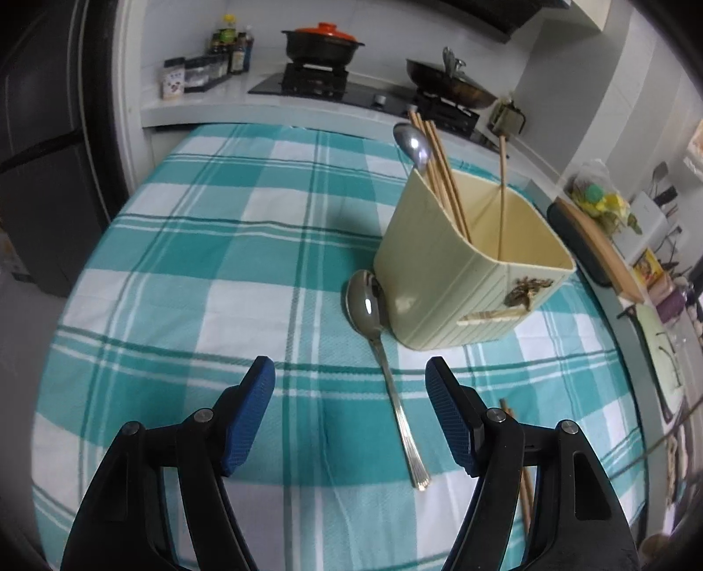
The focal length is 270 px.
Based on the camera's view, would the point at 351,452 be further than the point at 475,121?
No

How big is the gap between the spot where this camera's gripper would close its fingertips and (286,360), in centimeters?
9.4

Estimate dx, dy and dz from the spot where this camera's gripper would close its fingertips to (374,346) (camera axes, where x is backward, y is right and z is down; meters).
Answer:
(-0.104, 0.023, 0.014)

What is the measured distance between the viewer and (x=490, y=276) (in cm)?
15.9

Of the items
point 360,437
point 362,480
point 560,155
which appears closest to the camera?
point 362,480

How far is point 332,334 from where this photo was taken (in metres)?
0.23

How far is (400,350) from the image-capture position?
0.24 m

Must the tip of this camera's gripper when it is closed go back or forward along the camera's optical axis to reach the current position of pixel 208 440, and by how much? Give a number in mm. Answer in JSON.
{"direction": "back", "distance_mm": 68}

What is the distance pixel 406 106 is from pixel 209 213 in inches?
22.90

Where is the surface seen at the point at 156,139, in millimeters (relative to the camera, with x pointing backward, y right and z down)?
(-448, -459, -359)

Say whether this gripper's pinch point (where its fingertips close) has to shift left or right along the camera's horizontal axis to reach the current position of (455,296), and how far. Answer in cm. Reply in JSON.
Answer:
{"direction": "right", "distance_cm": 7.5}

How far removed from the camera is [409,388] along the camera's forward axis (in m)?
0.22

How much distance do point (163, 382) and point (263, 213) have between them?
221mm

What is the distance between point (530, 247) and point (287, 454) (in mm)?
304

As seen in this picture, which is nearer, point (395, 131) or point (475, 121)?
point (395, 131)

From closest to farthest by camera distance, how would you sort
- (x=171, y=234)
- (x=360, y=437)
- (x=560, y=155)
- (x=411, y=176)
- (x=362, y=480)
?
(x=362, y=480), (x=360, y=437), (x=411, y=176), (x=171, y=234), (x=560, y=155)

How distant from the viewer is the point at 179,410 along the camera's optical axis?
0.16 meters

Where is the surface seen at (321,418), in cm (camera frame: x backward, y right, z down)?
(-18.6, -2.0, 9.5)

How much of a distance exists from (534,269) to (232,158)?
436 millimetres

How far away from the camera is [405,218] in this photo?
0.729 feet

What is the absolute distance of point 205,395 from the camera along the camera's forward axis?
172mm

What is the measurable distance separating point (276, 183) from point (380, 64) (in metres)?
0.88

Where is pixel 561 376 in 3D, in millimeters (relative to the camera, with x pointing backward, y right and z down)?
(-263, 280, 113)

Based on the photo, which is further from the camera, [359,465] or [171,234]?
[171,234]

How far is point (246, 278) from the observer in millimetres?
246

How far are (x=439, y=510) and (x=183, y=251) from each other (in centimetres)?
33.8

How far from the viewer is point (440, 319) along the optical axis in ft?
0.66
